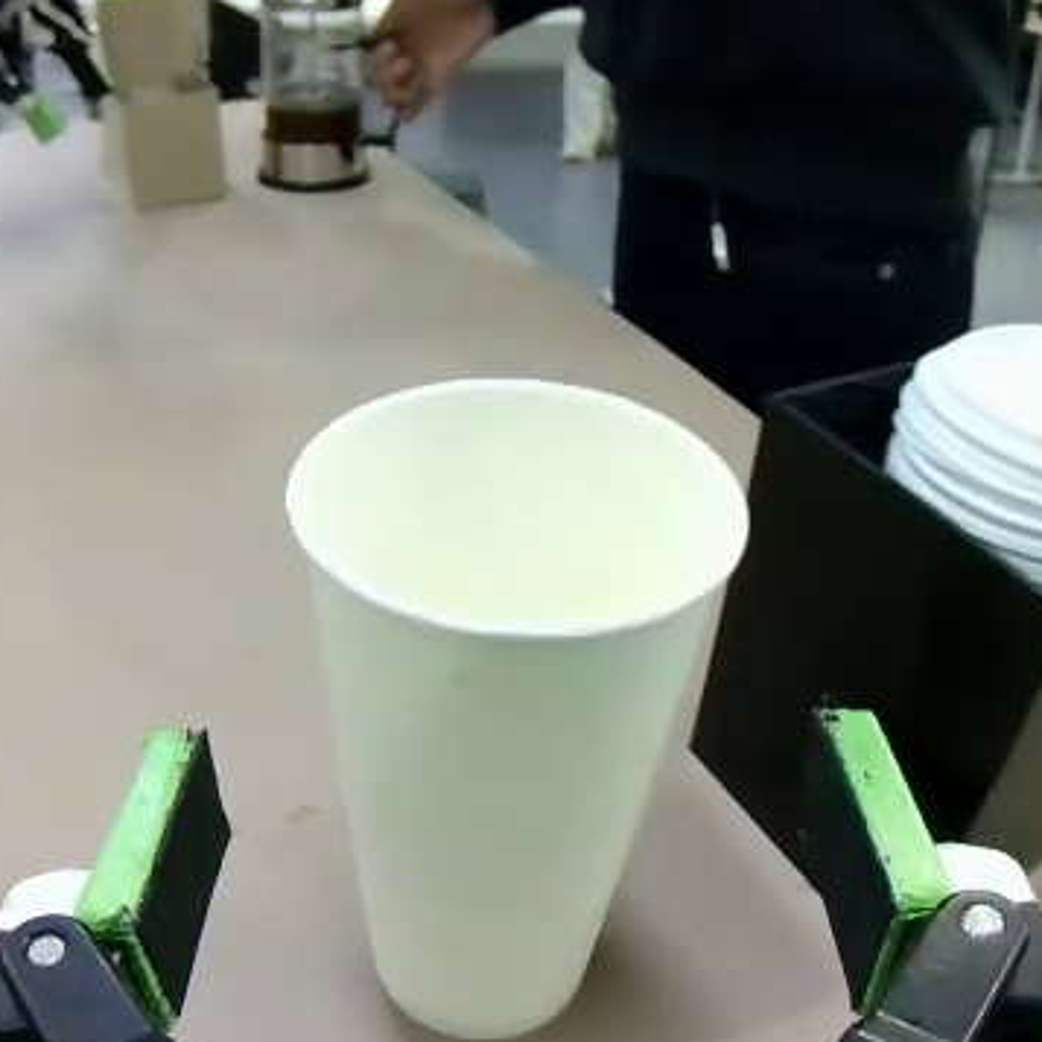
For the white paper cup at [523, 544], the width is 7.2 cm.
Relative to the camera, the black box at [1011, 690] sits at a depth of 23.0 cm.
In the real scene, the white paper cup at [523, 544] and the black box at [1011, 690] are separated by 12.5 cm, point to point.
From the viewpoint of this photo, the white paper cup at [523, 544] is 25.6 cm away.
